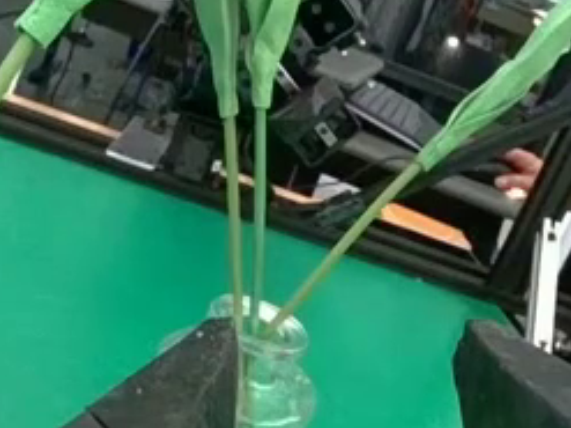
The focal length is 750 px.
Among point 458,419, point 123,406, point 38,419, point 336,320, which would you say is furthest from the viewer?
point 336,320

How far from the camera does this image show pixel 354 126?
0.641 meters

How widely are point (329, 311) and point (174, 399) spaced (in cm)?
55.8

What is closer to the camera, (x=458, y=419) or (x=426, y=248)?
(x=458, y=419)

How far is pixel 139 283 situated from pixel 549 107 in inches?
17.75

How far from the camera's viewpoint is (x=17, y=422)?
1.196 feet

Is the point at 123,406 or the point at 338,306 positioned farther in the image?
the point at 338,306

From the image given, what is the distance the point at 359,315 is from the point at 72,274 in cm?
25.2

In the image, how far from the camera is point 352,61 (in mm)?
653

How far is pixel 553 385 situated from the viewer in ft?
0.270

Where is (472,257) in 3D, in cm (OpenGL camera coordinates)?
(21.4, -5.1, -86.1)

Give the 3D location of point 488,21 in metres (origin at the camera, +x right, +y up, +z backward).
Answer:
(1.018, 0.962, -3.772)

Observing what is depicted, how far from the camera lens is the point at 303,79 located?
2.003ft

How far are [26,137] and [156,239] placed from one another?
0.678 ft

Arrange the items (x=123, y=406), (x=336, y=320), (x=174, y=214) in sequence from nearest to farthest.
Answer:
(x=123, y=406) < (x=336, y=320) < (x=174, y=214)

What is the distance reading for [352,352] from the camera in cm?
57.7

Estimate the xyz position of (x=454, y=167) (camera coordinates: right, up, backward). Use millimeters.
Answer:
(173, 47, -775)

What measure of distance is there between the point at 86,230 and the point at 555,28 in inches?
16.10

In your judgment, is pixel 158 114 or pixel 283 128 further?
pixel 158 114

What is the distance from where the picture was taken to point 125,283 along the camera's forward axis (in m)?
0.543

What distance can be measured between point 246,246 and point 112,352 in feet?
0.850

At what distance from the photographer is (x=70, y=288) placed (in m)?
0.505

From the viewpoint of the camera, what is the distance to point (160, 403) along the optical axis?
7.8cm
